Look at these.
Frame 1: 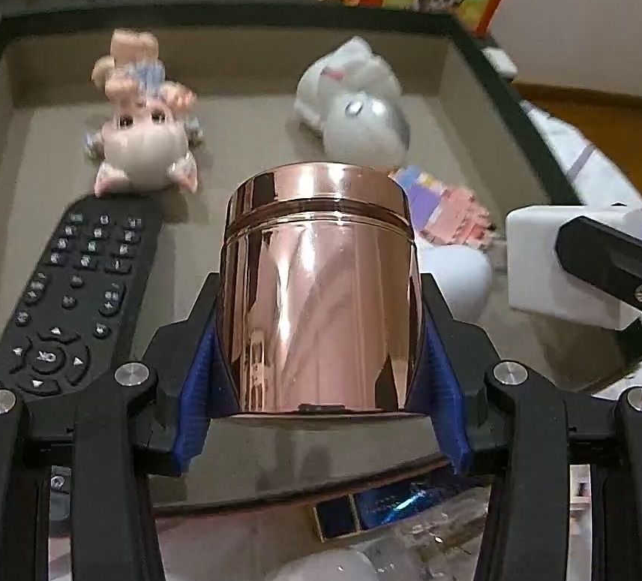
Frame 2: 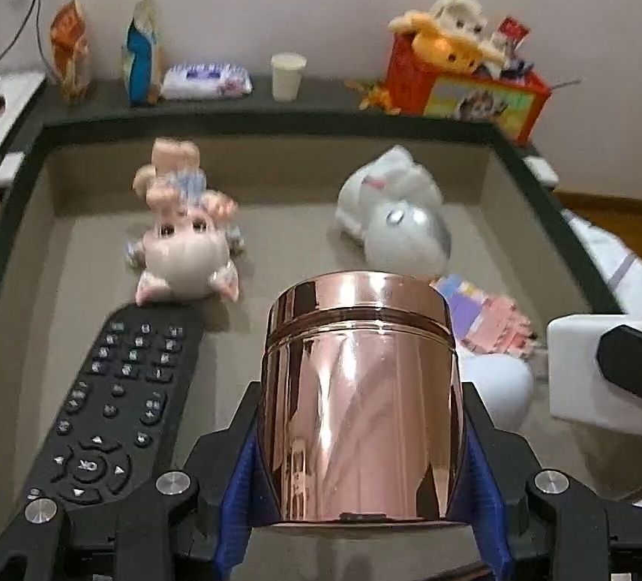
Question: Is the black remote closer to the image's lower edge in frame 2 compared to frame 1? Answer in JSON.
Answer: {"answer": "yes"}

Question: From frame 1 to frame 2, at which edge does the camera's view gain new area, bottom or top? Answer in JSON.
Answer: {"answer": "top"}

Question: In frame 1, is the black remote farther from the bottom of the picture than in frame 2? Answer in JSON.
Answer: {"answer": "yes"}

